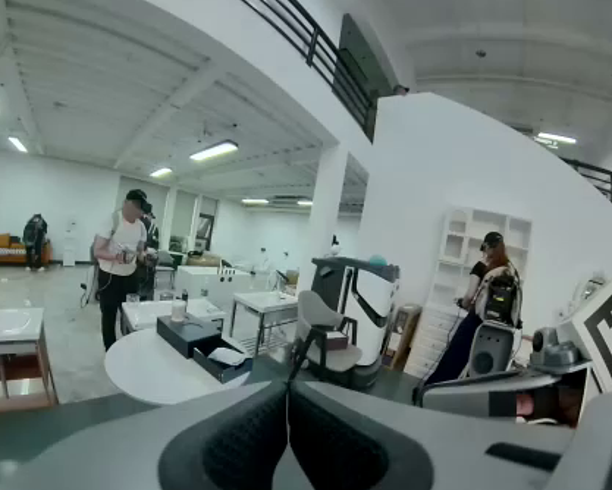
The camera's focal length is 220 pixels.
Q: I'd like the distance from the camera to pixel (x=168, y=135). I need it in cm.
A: 360 cm
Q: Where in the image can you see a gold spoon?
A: No gold spoon in view
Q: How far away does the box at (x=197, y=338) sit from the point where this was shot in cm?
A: 71 cm
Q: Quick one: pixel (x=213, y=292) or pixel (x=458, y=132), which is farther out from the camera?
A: Pixel (x=213, y=292)
